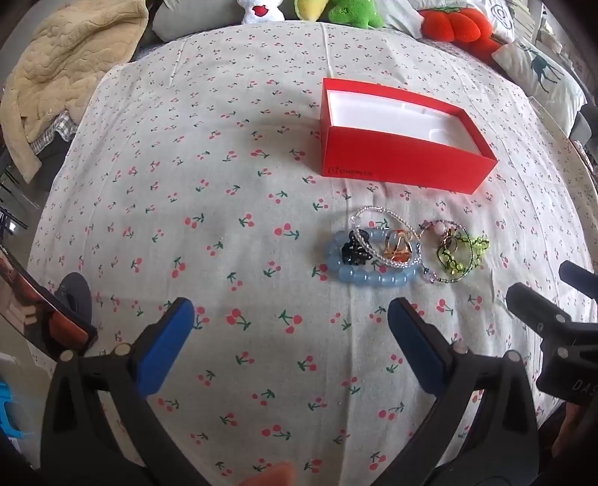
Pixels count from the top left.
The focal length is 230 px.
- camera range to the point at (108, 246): 0.181 m
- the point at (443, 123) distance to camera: 0.194 m
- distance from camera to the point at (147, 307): 0.151 m
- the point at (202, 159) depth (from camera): 0.211 m
